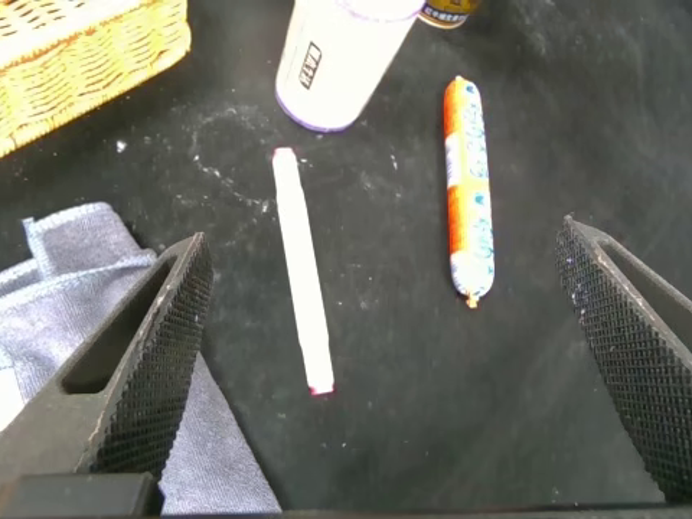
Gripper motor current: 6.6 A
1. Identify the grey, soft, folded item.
It is a grey cloth.
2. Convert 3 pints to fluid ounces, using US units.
3 US pints is equal to 48 US fluid ounces.
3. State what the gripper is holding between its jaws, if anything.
Nothing, the jaws are open
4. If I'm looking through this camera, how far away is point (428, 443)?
Its depth is about 27.8 centimeters.
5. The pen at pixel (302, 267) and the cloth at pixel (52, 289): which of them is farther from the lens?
I think the pen.
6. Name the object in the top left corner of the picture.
A yellow woven basket
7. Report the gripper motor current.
The gripper motor current is 6.6 A.
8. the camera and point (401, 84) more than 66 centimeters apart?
no
